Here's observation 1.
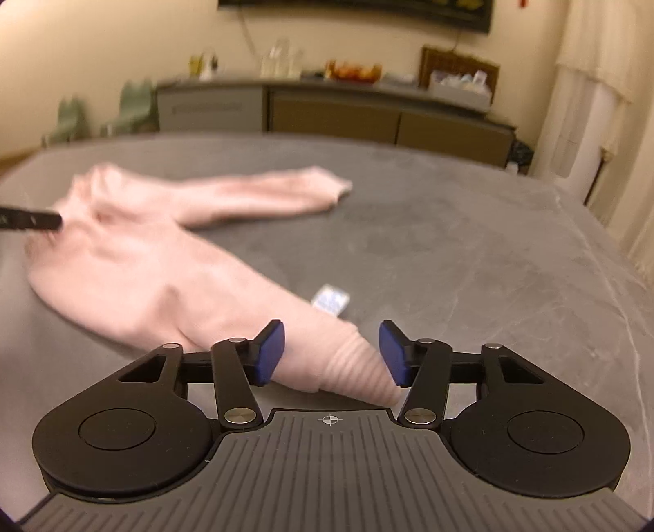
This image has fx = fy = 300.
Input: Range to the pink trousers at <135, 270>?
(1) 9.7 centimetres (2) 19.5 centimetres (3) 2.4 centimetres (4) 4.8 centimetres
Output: (2)
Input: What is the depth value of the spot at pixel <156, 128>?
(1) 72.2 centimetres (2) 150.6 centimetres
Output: (2)
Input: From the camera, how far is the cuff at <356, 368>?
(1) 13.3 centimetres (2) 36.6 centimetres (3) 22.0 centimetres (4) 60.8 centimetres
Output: (1)
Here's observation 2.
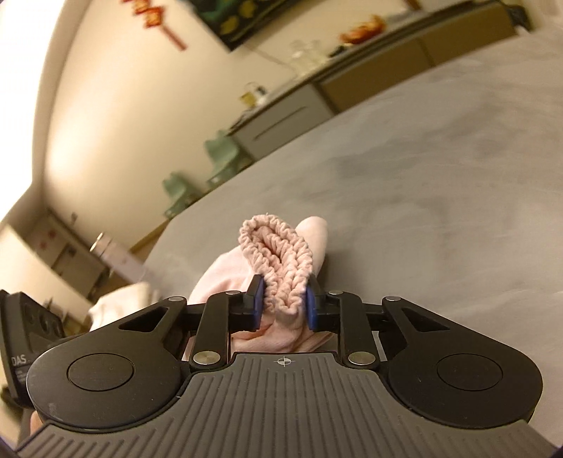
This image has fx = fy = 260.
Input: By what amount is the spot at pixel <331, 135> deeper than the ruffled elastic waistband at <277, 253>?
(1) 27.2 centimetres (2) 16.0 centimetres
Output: (1)
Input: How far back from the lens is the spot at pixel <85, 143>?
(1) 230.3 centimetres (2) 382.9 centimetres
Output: (1)
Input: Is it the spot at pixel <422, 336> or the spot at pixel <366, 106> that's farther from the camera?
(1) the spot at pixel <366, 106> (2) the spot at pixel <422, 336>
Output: (1)
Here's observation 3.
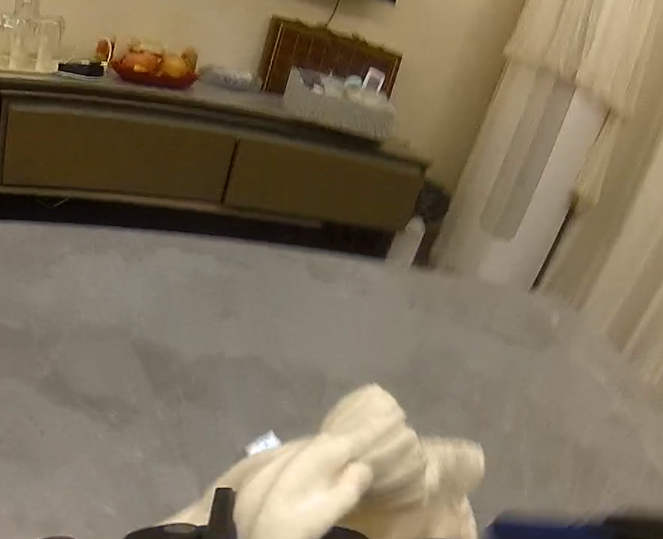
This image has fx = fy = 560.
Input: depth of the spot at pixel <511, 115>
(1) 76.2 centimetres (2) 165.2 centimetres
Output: (2)
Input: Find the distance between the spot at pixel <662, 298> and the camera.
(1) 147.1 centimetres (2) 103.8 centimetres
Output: (1)
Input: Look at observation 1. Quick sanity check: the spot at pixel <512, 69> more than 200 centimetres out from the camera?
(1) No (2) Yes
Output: (1)
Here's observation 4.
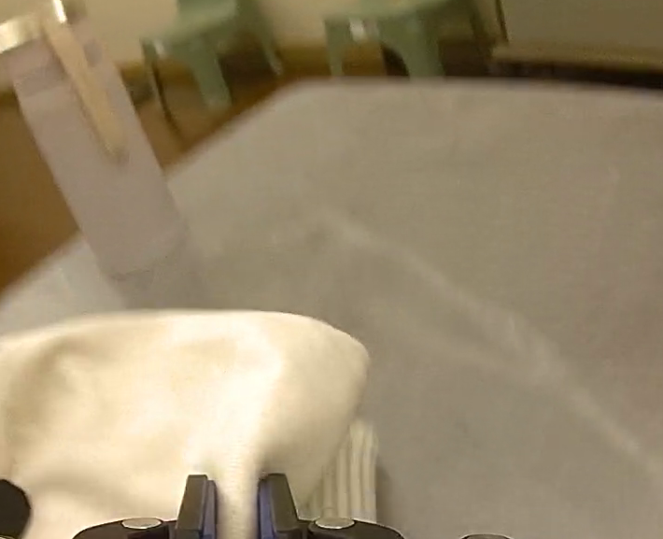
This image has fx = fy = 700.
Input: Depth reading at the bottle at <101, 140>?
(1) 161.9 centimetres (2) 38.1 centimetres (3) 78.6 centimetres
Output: (2)
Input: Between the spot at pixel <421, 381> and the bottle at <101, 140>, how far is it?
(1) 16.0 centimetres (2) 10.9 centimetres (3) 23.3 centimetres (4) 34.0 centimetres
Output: (3)
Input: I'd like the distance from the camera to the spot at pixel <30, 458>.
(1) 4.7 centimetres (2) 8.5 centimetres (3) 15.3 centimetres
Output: (3)
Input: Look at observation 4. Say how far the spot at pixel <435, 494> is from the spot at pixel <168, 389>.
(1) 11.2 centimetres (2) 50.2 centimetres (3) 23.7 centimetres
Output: (1)
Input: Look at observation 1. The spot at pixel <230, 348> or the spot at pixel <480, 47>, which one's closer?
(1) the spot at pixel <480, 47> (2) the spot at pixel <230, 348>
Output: (2)
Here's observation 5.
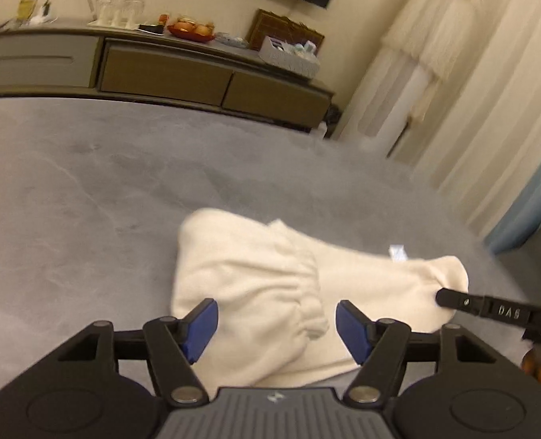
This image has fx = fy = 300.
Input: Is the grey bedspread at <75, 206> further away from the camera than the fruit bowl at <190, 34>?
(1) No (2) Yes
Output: (1)
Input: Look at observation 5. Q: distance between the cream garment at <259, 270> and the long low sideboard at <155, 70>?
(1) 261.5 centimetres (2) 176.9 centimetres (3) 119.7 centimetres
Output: (3)
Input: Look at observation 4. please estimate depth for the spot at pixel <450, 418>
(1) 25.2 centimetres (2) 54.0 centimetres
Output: (1)
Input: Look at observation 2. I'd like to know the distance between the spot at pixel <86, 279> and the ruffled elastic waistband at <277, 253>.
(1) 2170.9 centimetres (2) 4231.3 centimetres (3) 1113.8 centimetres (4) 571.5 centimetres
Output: (4)
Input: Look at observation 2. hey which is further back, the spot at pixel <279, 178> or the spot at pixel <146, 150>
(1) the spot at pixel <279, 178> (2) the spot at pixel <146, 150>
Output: (2)
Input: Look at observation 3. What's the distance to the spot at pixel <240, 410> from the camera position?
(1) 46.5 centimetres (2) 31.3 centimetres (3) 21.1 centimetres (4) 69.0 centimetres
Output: (2)
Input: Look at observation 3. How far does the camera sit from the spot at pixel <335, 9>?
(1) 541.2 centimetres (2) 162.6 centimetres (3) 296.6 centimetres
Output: (2)
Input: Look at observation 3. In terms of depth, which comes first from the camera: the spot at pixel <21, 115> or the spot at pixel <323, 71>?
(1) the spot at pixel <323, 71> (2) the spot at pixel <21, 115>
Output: (2)
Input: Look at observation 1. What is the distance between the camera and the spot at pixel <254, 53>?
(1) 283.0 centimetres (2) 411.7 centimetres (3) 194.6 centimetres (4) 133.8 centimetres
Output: (4)
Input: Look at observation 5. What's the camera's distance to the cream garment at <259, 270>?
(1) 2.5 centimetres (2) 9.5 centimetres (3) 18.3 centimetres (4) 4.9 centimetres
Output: (3)
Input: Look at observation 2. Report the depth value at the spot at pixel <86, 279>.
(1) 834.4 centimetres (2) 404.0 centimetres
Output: (2)
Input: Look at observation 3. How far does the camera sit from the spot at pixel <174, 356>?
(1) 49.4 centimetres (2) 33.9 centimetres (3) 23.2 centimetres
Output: (2)
